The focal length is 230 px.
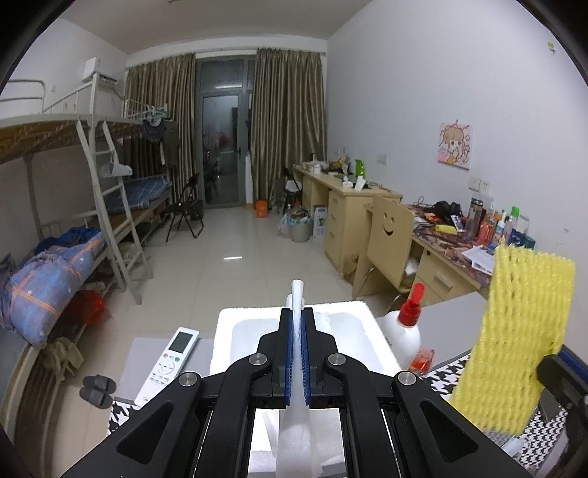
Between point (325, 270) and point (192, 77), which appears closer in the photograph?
point (325, 270)

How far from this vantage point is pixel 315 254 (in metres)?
2.322

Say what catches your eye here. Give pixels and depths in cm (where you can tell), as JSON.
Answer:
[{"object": "thin white foam sheet", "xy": [297, 371]}, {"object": "white foam box", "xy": [367, 316], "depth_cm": 24.7}, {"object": "wooden chair", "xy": [386, 235], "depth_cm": 114.7}, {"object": "white remote", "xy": [169, 363], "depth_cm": 31.1}, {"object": "yellow sleeve", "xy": [521, 331]}]

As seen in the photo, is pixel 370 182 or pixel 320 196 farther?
pixel 320 196

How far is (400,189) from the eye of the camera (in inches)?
71.00

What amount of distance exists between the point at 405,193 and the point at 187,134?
310.7cm

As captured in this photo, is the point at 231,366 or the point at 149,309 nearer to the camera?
the point at 231,366

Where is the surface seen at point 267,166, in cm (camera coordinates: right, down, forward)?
(-43.9, -140.5, 332.5)

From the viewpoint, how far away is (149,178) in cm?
273.6

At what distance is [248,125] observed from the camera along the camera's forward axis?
123.47 inches

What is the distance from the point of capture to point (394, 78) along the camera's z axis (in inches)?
57.71

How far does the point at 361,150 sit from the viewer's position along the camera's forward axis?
7.754ft

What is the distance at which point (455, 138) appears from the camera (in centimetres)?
107.9

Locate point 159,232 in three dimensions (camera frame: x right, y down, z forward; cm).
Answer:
(-187.3, -32.9, 270.3)

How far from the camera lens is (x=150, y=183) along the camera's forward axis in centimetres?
264.3

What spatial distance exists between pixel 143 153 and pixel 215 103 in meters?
1.399

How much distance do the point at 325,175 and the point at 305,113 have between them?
1546 millimetres

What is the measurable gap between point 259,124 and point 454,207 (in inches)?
118.03
